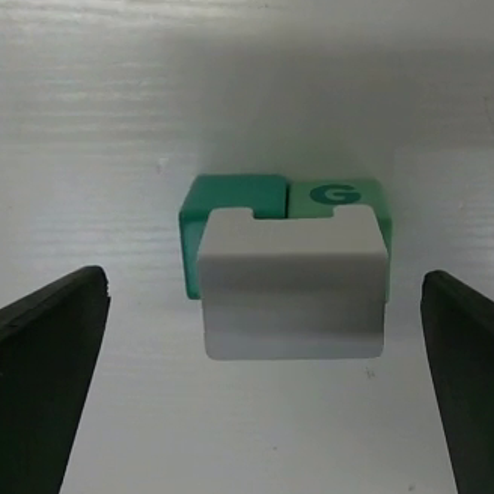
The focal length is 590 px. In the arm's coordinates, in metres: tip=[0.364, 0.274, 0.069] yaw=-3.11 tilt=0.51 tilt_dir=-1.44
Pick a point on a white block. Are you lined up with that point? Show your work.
White block: pixel (292, 288)
Going straight down, the gripper lands at: (261, 283)
Gap right in the picture: about 0.008 m
Gap up in the picture: about 0.004 m
Picture right, in the arm's axes = (cos(yaw), sin(yaw)) = (cos(-3.11), sin(-3.11)) = (-1.000, -0.032)
Picture up, in the arm's axes = (-sin(yaw), cos(yaw)) = (0.032, -1.000)
Move = gap right * picture right + gap up * picture up = 0.008 * (-1.000, -0.032) + 0.004 * (0.032, -1.000) = (-0.008, -0.004) m
Goal = tip + move = (0.364, 0.274) + (-0.008, -0.004) = (0.356, 0.270) m
Distance to move = sqrt((-0.008)^2 + (-0.004)^2) = 0.009 m
Lined up (within 0.02 m)? 0.009 < 0.02, so yes
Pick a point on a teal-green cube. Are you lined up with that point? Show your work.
Teal-green cube: pixel (262, 193)
Going straight down, the gripper lands at: (261, 283)
Gap right in the picture: about -0.003 m
Gap up in the picture: about 0.013 m
Picture right, in the arm's axes = (cos(yaw), sin(yaw)) = (cos(-3.11), sin(-3.11)) = (-1.000, -0.032)
Picture up, in the arm's axes = (-sin(yaw), cos(yaw)) = (0.032, -1.000)
Move = gap right * picture right + gap up * picture up = -0.003 * (-1.000, -0.032) + 0.013 * (0.032, -1.000) = (0.003, -0.013) m
Goal = tip + move = (0.364, 0.274) + (0.003, -0.013) = (0.367, 0.261) m
Distance to move = sqrt(0.003^2 + (-0.013)^2) = 0.013 m
Lined up (within 0.02 m)? 0.013 < 0.02, so yes
